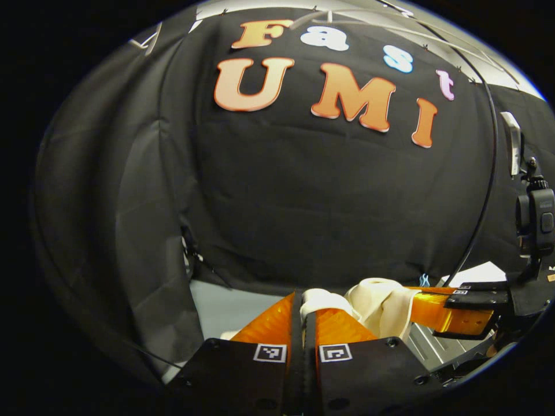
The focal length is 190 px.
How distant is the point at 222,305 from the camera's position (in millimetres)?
828

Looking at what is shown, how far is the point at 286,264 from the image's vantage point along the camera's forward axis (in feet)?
3.06

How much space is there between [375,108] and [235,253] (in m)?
1.01

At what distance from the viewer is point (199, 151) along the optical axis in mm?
692

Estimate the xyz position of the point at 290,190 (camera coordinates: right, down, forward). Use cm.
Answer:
(5.2, -7.9, 75.0)

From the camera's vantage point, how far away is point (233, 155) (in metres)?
0.69

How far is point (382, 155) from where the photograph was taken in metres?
0.66

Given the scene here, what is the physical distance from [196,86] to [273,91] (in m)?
0.35

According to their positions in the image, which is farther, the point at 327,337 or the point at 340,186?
the point at 340,186

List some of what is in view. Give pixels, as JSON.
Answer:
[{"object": "cream garment", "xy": [381, 297]}]

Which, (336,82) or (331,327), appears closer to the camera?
(331,327)

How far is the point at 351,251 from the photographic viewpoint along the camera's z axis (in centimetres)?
89.0

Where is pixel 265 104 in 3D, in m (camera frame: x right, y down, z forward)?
(-0.058, -0.432, 0.587)

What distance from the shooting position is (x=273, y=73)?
521 millimetres

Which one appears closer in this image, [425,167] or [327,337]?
[327,337]

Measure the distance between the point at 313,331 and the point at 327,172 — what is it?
0.69 meters

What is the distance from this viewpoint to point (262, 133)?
642mm

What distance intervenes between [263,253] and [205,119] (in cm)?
74.8
